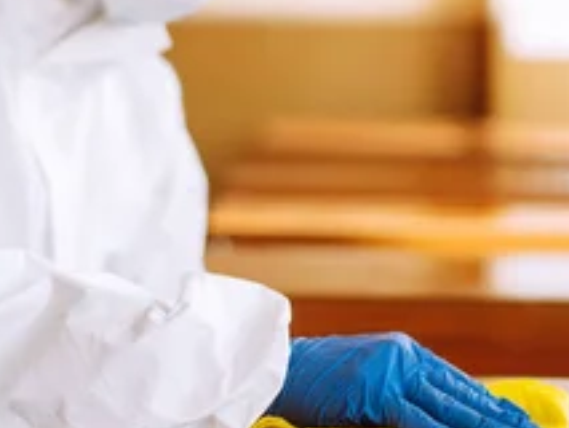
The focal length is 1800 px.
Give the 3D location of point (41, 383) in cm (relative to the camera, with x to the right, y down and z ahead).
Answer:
(-16, 11, 121)

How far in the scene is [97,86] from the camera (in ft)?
6.85

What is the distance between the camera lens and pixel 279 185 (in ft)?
11.0

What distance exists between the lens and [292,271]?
6.93 feet

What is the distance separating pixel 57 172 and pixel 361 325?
14.5 inches

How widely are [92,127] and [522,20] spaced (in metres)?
4.07

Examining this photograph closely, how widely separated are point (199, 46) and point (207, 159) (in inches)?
16.2

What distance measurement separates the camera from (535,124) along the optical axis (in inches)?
232

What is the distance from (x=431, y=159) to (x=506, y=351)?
88.9 inches

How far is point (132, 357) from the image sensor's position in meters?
1.22

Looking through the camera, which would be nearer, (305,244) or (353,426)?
(353,426)

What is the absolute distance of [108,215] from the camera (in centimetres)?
205

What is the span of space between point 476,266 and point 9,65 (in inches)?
26.5

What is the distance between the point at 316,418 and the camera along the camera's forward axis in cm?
127

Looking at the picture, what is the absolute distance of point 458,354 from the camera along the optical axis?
1.94m

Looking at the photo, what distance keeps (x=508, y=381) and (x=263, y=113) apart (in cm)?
486

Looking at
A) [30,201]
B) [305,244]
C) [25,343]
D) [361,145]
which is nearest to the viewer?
[25,343]

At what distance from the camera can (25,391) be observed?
121 centimetres

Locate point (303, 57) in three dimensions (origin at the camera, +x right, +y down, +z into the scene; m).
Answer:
(0.06, -0.54, 6.19)

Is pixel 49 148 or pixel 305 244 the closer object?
pixel 49 148

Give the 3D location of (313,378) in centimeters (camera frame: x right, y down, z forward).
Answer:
(2, 12, 128)

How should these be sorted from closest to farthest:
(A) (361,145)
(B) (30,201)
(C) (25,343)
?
(C) (25,343) < (B) (30,201) < (A) (361,145)

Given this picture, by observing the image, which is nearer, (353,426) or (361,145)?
(353,426)
